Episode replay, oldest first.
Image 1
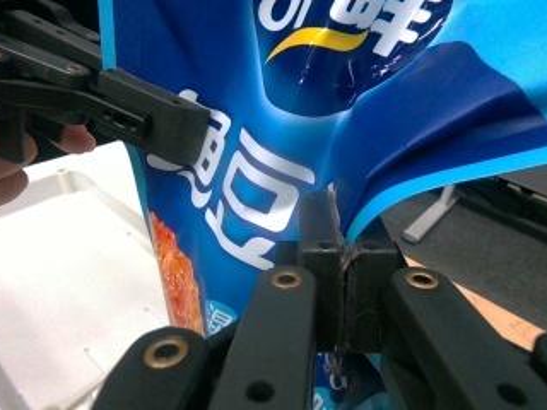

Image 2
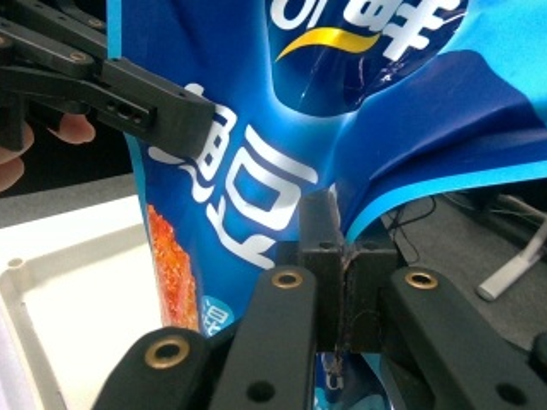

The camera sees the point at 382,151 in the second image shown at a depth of 9 cm.
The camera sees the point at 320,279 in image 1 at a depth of 8 cm.
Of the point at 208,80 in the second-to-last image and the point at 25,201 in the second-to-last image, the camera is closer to the point at 208,80 in the second-to-last image.
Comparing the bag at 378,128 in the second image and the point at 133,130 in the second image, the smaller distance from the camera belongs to the bag at 378,128 in the second image.
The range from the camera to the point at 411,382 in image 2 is 7 cm.
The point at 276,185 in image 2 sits 12 cm from the camera.
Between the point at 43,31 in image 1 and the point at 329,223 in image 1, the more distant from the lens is the point at 43,31 in image 1.
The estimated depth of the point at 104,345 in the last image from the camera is 37 cm.
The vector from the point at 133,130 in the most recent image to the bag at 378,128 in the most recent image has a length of 8 cm.
